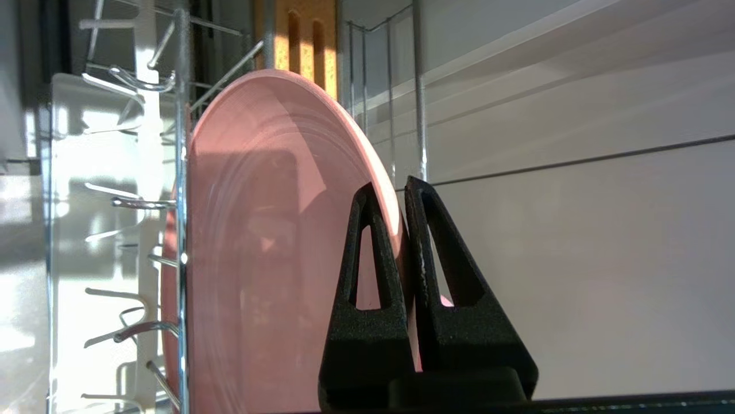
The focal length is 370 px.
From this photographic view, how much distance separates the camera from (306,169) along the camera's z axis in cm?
17.6

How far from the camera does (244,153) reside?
19.3cm

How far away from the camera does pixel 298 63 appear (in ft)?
0.80

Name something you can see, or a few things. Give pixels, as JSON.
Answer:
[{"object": "pink plate", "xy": [270, 241]}, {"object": "wooden strip", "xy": [304, 43]}]
